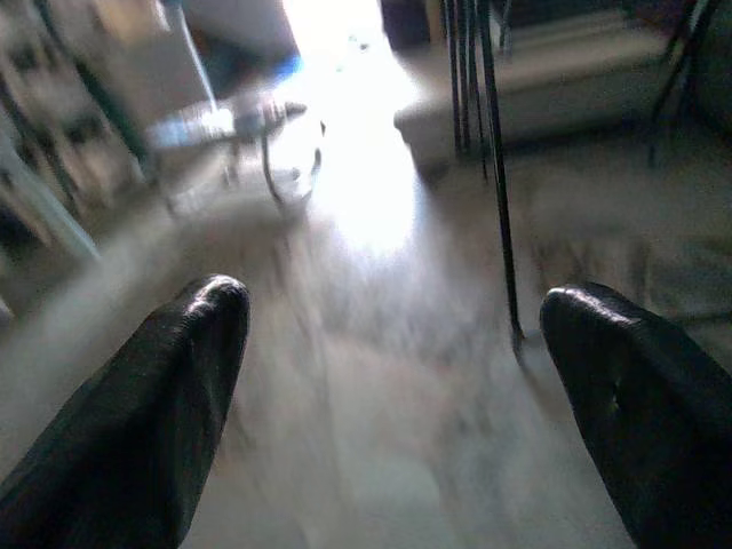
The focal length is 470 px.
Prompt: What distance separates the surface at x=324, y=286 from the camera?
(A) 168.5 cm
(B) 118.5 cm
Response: B

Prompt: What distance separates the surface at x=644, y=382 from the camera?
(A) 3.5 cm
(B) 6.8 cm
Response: B

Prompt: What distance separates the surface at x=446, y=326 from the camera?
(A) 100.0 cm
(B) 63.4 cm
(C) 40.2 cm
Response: A

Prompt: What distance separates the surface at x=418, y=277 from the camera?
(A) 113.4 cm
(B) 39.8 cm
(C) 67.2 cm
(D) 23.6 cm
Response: A

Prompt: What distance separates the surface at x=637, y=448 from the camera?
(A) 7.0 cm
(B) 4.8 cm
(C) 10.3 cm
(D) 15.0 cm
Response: A

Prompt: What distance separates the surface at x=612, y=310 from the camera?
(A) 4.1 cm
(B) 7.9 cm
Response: B

